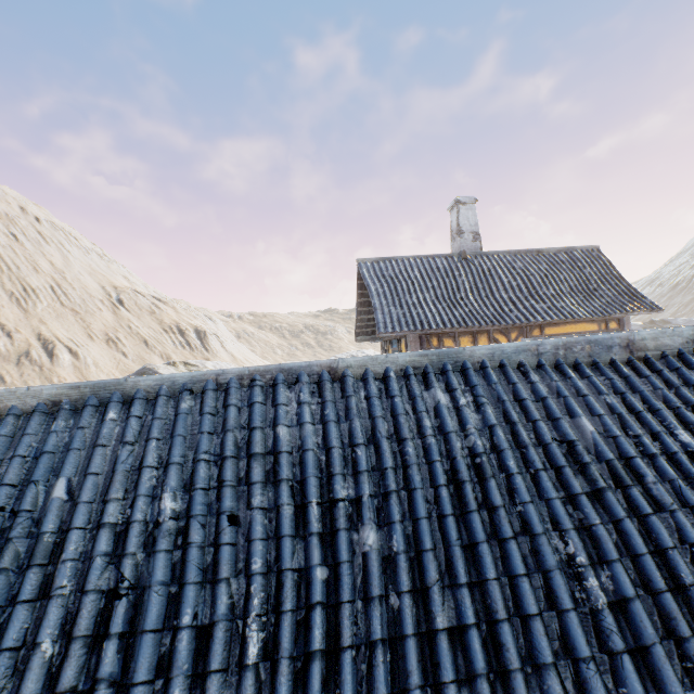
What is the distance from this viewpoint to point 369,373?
9.98 ft

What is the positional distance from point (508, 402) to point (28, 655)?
3409mm

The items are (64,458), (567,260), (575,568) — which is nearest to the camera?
(575,568)

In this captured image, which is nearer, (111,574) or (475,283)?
(111,574)

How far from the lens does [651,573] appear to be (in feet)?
7.17

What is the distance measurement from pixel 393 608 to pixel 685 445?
2641 millimetres

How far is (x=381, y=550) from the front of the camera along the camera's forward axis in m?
2.27

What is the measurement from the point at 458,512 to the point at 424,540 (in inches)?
13.0

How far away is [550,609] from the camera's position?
6.92ft

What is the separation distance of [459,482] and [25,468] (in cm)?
310

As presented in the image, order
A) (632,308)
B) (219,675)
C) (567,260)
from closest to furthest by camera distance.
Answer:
1. (219,675)
2. (632,308)
3. (567,260)

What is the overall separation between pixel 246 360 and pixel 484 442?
230ft

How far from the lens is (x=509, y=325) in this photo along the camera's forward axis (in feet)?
37.1

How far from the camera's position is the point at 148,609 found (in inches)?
76.9

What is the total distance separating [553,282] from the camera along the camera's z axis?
13.1m

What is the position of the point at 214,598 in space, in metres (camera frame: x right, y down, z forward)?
(-0.78, 1.48, 2.04)

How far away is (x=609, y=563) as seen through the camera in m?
2.22

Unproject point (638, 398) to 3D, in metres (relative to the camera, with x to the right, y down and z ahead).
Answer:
(2.58, 0.46, 3.08)

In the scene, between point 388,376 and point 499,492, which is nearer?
point 499,492

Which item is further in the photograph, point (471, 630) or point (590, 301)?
point (590, 301)

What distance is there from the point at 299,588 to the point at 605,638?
5.92 ft

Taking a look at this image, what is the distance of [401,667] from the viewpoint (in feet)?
6.26

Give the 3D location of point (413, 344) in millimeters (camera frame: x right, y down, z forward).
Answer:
(2204, -90, 11469)
